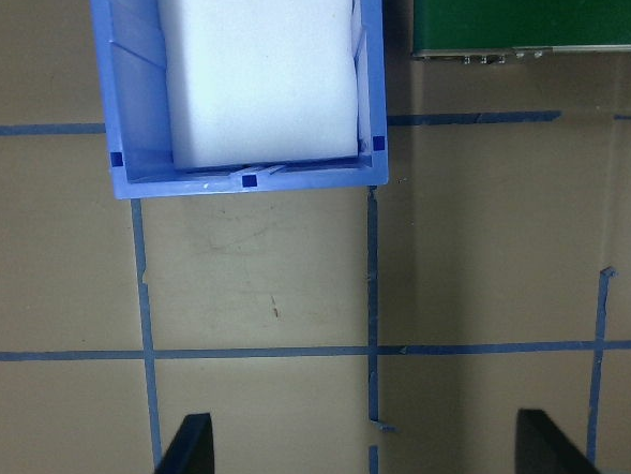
[INFO] distant one of the spot at pixel (329, 430), the spot at pixel (377, 64): the spot at pixel (329, 430)
[INFO] the spot at pixel (56, 326) z-depth: 53 cm
[INFO] lens-to-spot at pixel (140, 63) distance: 40 cm
[INFO] distant one of the spot at pixel (173, 126), the spot at pixel (152, 332): the spot at pixel (152, 332)
